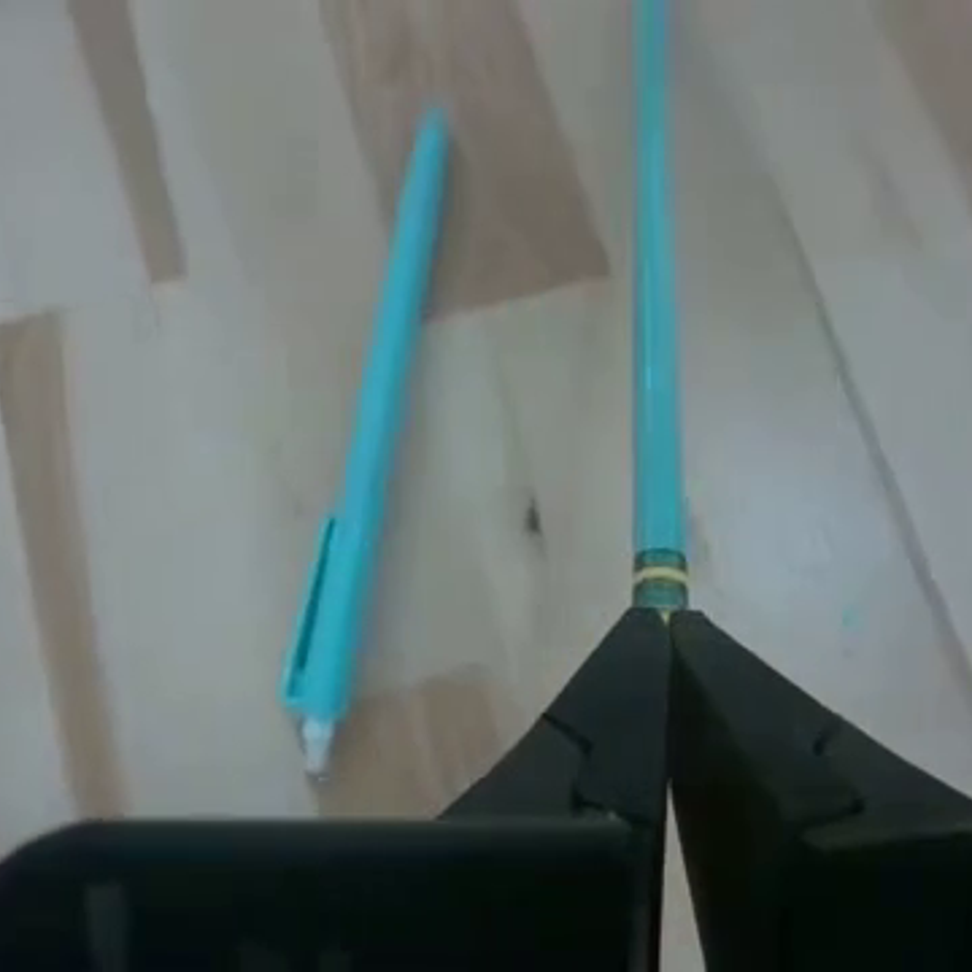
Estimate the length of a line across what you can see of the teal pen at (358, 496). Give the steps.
Physical size ≈ 14.3 cm
Edges: (302, 746), (444, 117)
Size in pixels = √((444 - 302)² + (746 - 117)²) = 645 px
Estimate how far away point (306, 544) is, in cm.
18.0
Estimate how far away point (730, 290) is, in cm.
19.9
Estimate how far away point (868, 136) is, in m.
0.211
